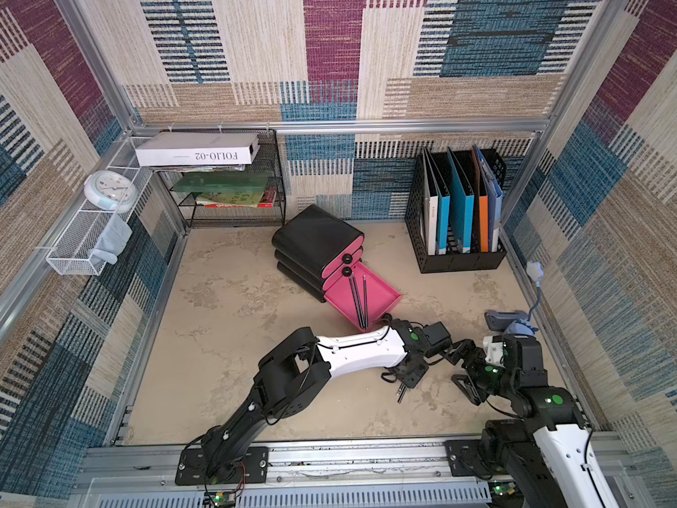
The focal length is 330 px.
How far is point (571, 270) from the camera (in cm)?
91.9
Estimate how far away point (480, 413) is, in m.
0.823
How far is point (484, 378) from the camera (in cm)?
67.4
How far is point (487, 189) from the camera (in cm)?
88.5
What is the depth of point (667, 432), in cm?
67.0
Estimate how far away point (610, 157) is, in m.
0.778
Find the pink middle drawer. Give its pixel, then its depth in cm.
(336, 275), 94.9 cm
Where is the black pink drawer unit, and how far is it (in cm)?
(325, 263), 88.4 cm
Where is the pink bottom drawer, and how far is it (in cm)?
(381, 295), 101.9 cm
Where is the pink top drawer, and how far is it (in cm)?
(347, 252), 92.4 cm
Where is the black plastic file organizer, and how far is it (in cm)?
(450, 218), 92.0 cm
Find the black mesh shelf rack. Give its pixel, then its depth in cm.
(252, 194), 104.3 cm
